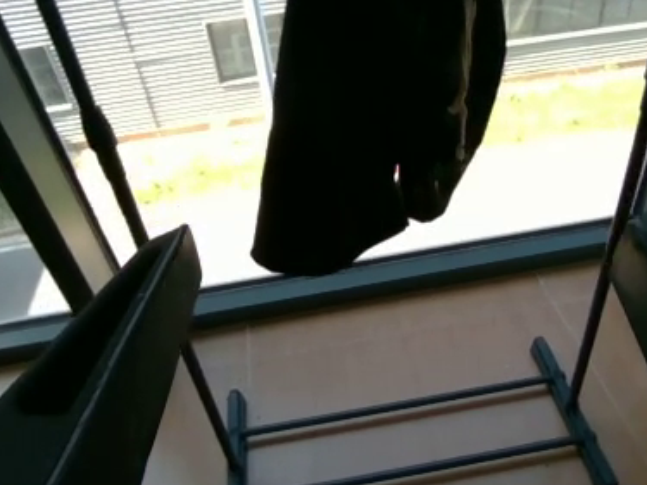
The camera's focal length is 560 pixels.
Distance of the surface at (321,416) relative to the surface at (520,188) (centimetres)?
It's about 83 cm.
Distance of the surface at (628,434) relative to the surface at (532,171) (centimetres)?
It's about 72 cm.
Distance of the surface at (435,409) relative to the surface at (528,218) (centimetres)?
It's about 67 cm.
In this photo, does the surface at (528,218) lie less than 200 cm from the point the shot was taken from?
Yes
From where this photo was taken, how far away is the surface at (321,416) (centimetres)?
Somewhere near 127 cm.
